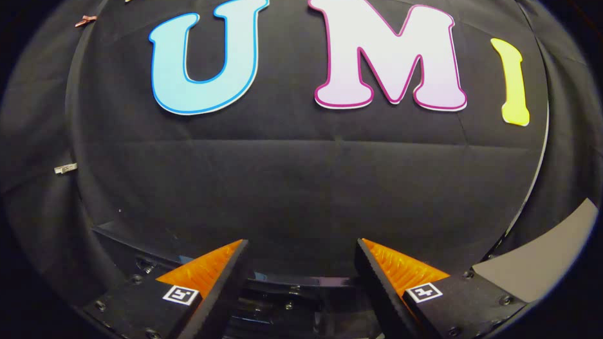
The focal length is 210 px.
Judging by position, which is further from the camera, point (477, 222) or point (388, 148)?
point (477, 222)

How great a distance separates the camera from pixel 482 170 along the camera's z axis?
0.416 meters

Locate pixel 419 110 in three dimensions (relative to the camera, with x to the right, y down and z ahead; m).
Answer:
(0.252, -0.142, 0.384)

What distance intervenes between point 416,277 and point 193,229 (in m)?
0.597

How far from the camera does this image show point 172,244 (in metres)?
0.569

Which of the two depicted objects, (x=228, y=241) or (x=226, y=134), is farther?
(x=228, y=241)

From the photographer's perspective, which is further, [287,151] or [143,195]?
[143,195]

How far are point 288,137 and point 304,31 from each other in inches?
10.28

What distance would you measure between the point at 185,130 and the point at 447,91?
2.015ft

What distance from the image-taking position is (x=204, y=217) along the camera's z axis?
1.677ft

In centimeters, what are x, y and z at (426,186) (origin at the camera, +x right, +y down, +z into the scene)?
(29.7, 4.9, 44.0)

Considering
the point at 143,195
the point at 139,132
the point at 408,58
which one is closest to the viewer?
the point at 408,58

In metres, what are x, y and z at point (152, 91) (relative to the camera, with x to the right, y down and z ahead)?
(-0.379, -0.219, 0.400)

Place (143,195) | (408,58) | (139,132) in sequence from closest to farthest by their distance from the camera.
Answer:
(408,58) → (139,132) → (143,195)

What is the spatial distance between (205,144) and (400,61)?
1.563 feet

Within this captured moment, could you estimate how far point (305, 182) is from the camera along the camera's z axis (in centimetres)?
45.5

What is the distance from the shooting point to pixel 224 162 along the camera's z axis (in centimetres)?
45.2

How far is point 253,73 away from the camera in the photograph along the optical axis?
38.0 cm

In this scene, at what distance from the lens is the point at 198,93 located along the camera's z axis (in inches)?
15.74

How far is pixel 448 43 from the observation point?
31.5cm

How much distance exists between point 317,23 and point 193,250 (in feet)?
2.570

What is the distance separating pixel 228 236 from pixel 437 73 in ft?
2.292

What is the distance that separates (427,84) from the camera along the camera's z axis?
36.1cm
